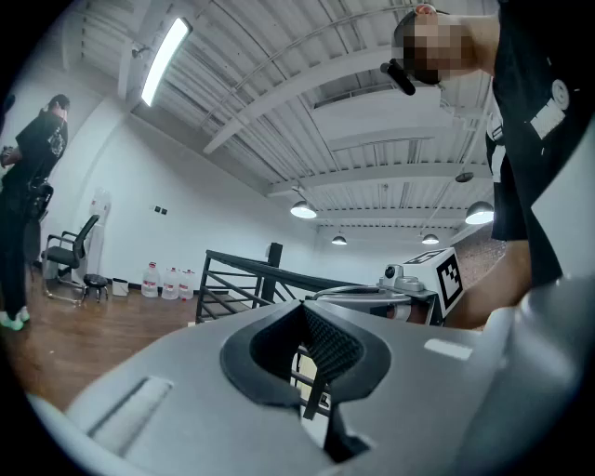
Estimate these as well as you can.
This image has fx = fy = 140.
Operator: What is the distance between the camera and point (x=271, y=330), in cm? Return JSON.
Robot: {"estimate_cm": 7.4}
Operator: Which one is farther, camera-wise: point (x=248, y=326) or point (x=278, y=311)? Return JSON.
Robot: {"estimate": "point (x=278, y=311)"}
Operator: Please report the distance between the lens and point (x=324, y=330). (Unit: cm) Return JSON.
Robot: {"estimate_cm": 7.9}
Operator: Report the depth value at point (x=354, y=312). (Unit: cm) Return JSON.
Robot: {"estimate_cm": 8.3}
